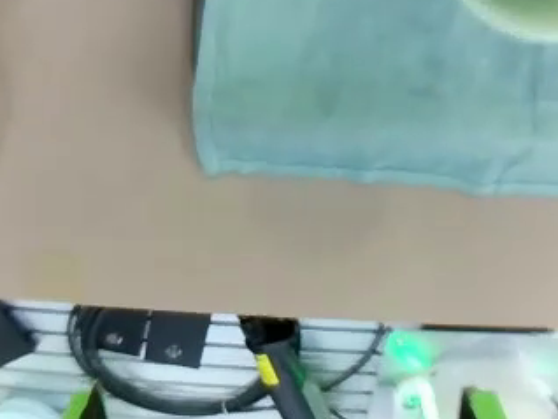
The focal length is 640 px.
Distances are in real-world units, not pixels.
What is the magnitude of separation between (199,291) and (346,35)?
0.207 metres

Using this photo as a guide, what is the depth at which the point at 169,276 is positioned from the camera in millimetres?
441

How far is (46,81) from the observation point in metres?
0.369

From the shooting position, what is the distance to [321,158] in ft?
1.282

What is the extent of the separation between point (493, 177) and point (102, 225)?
0.857 feet

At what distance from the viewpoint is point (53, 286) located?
0.441 meters

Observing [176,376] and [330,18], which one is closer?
[330,18]

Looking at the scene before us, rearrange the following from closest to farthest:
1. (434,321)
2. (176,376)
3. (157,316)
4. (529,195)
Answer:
(529,195) → (434,321) → (157,316) → (176,376)

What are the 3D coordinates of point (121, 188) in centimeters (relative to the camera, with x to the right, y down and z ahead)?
(-10.2, -1.4, 40.6)

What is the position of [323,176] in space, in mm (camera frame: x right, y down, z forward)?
(28, -21, 404)

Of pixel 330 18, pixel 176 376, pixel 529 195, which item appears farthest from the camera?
pixel 176 376

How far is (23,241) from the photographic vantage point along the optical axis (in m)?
0.423

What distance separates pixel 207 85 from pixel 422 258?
198 millimetres

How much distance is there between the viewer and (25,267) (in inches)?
17.04

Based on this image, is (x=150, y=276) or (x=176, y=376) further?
(x=176, y=376)

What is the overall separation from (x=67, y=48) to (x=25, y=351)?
1.315 feet

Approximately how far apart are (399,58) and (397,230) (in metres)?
0.125

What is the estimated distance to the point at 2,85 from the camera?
369mm

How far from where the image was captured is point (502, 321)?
47.3 centimetres

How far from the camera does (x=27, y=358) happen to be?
0.658m

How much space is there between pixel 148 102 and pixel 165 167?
0.045 m

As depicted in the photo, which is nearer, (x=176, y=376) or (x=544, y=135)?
(x=544, y=135)

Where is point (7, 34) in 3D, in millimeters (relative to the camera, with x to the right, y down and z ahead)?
(-162, -107, 353)
